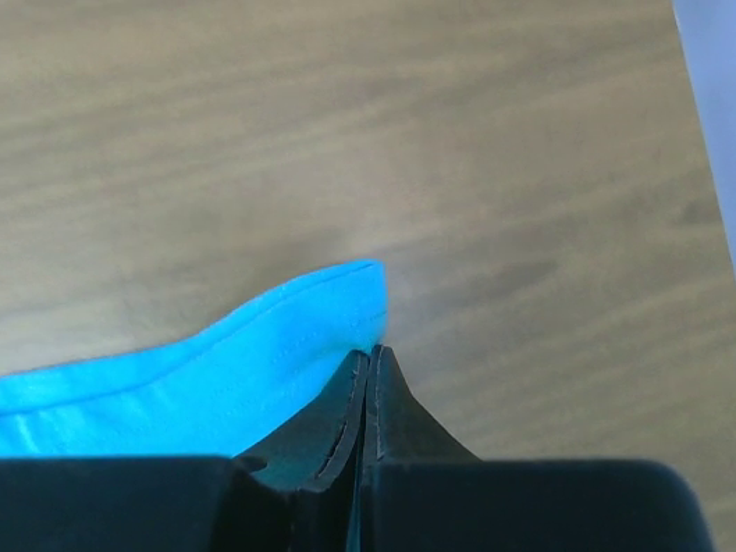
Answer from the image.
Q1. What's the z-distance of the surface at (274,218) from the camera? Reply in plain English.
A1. The depth of the surface at (274,218) is 186 millimetres.

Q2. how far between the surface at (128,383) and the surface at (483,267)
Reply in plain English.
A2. Measured point to point, the surface at (128,383) and the surface at (483,267) are 124 millimetres apart.

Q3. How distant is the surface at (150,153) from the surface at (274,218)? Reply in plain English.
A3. In the real scene, the surface at (274,218) and the surface at (150,153) are separated by 44 millimetres, point to point.

